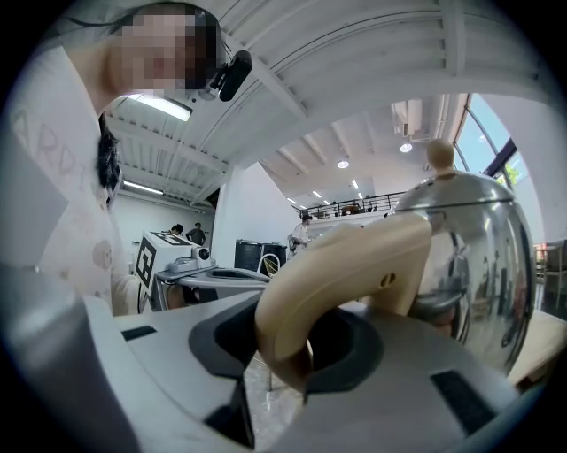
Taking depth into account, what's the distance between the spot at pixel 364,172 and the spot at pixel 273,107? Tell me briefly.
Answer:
Just about 21.2 feet.
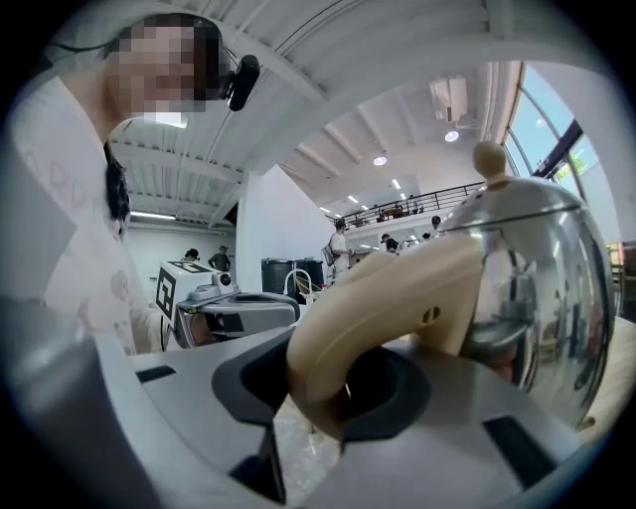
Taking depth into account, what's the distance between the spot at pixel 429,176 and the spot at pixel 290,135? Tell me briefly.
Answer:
Just about 20.7 feet.
